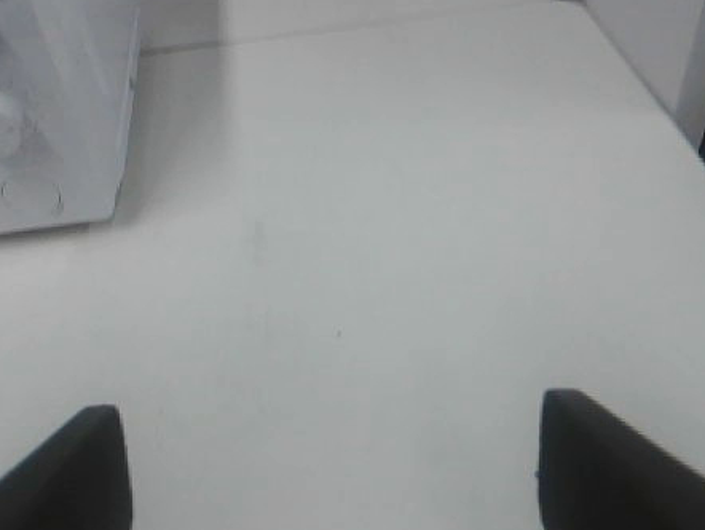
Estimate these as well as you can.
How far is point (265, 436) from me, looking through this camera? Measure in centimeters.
42.2 cm.
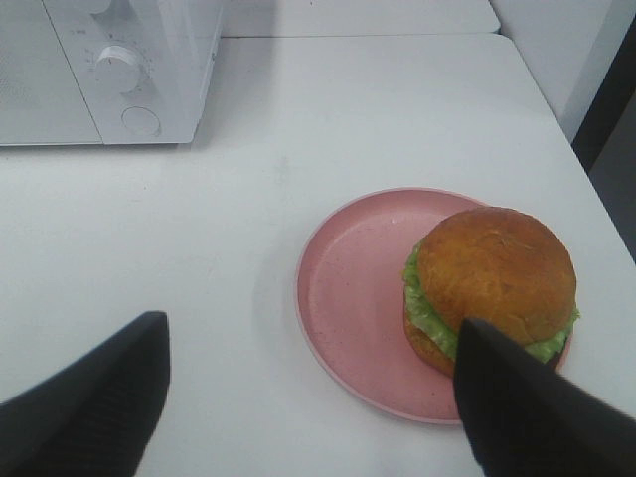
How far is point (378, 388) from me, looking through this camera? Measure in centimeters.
35.4 cm.
